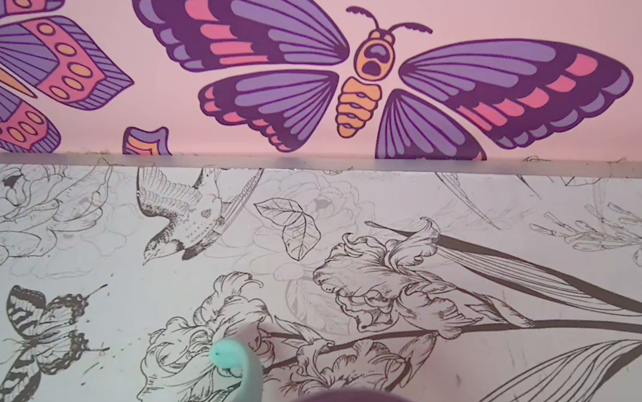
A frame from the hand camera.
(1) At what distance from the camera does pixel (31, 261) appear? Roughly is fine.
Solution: Approx. 31 centimeters.
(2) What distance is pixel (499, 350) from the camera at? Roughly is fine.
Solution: Approx. 23 centimeters.
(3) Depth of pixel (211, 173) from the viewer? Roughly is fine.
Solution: Approx. 36 centimeters.
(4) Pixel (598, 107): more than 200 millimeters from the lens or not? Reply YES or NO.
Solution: YES.
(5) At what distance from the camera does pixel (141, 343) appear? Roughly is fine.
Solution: Approx. 26 centimeters.
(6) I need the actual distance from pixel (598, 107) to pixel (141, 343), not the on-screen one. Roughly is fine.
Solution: Approx. 38 centimeters.
